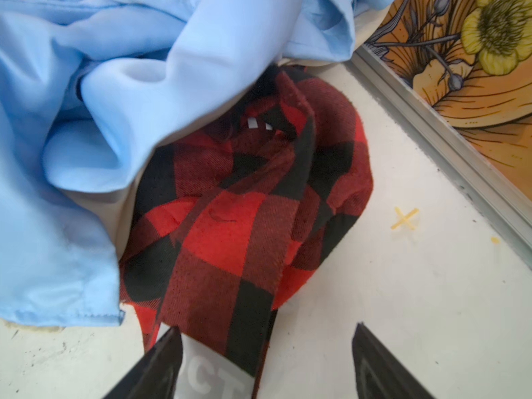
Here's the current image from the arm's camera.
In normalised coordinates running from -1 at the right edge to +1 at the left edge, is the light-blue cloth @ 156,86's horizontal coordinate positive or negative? positive
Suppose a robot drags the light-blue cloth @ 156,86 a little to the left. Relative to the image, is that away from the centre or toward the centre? away from the centre
